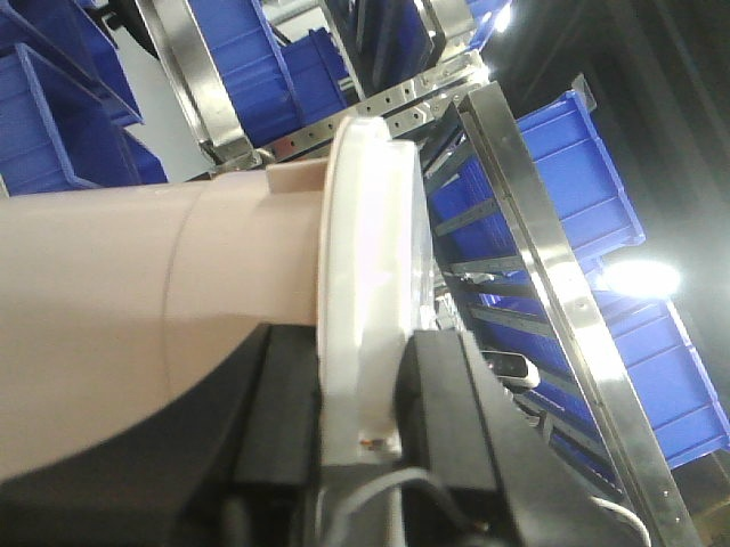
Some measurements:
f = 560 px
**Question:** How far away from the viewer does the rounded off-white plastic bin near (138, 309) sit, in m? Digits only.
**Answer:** 0.128

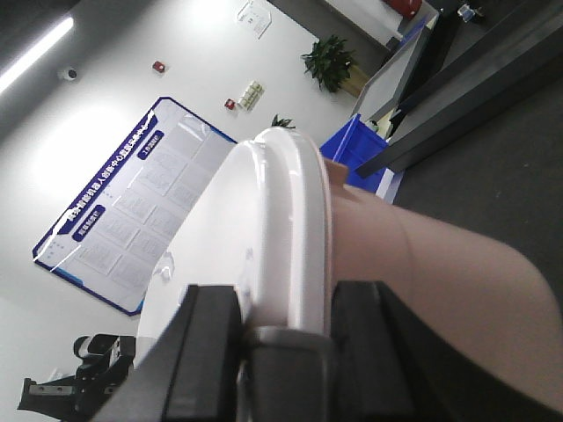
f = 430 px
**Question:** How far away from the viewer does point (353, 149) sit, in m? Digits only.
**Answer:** 1.200

